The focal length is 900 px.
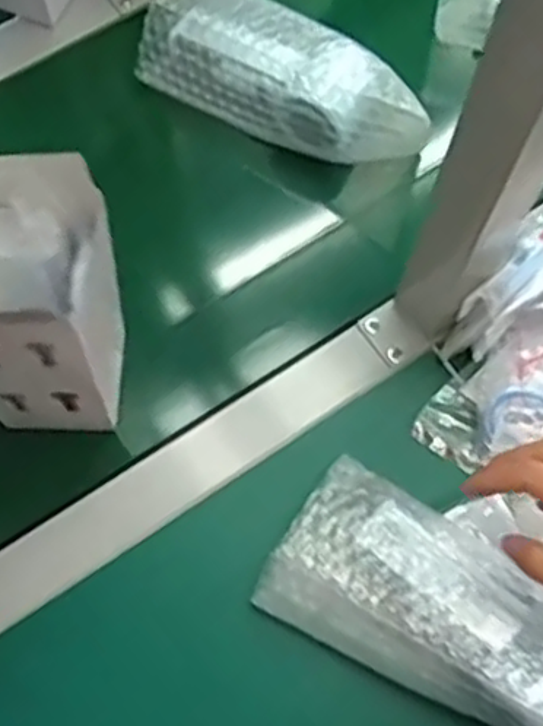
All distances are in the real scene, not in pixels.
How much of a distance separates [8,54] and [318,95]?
0.25 m

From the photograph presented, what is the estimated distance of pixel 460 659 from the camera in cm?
47.6

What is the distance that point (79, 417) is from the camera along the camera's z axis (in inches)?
21.66

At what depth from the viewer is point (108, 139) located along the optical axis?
0.83m

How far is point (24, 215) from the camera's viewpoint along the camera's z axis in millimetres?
434

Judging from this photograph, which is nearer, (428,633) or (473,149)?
(473,149)

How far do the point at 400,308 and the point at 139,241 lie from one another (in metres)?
0.39

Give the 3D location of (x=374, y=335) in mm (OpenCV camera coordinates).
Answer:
(68, -18, 604)

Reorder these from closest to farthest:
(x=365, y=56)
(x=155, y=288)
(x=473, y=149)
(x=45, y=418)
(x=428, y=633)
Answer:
1. (x=473, y=149)
2. (x=428, y=633)
3. (x=45, y=418)
4. (x=365, y=56)
5. (x=155, y=288)

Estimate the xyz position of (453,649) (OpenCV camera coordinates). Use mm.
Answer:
(95, 151, 478)

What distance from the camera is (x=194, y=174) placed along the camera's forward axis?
871mm

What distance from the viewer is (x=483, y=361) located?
57.5 cm

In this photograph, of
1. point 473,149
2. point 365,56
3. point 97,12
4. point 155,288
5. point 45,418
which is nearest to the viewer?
point 473,149

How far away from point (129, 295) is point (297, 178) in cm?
31.4

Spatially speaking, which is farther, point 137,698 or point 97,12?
point 97,12

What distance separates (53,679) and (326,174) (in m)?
0.40

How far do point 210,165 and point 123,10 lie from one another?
0.20 metres

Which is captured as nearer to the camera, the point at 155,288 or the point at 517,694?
the point at 517,694

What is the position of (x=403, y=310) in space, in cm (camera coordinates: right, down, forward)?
(8.6, -3.4, 59.2)

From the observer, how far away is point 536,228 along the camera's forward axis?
2.055 ft

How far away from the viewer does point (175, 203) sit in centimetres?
88.9

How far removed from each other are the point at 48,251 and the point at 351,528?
0.740ft

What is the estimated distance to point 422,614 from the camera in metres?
0.49
